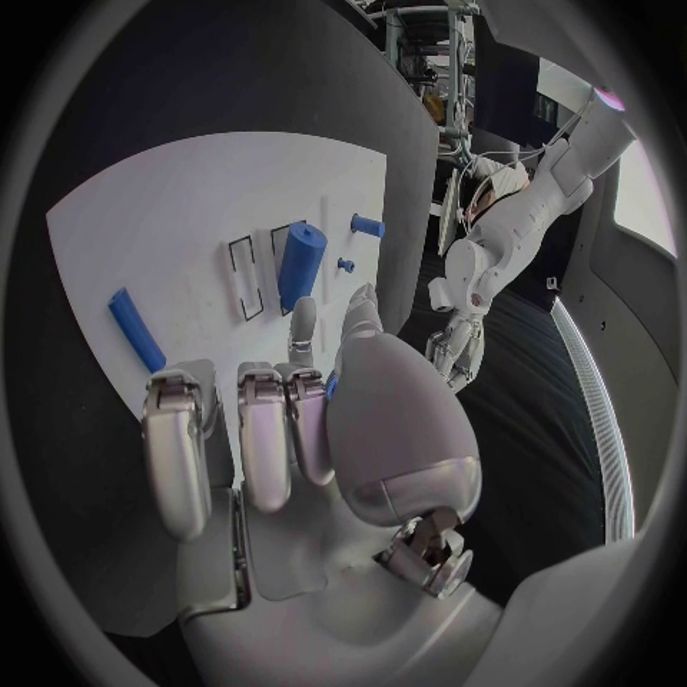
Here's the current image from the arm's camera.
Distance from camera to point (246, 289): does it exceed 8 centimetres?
Yes
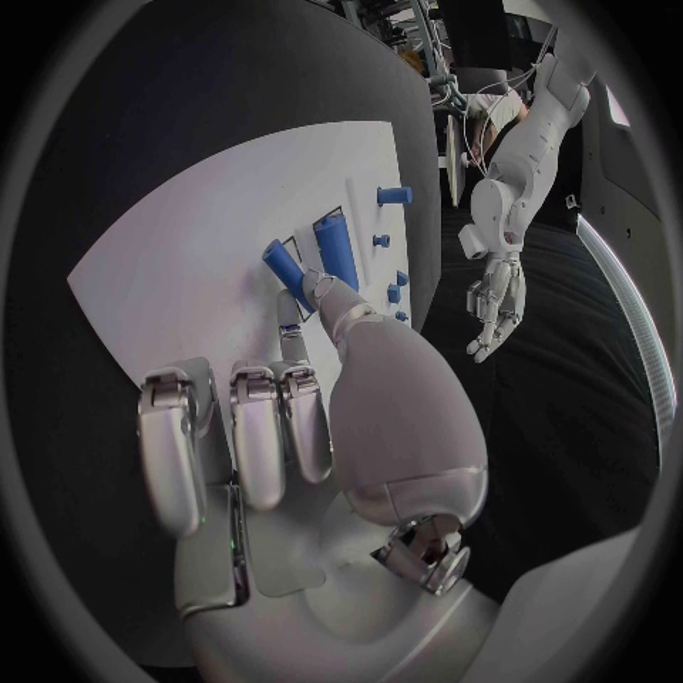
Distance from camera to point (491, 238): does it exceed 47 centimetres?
No
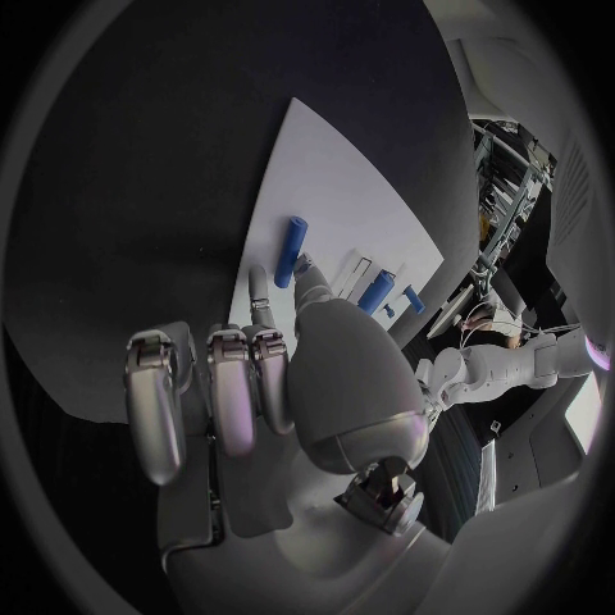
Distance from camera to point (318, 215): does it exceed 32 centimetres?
No
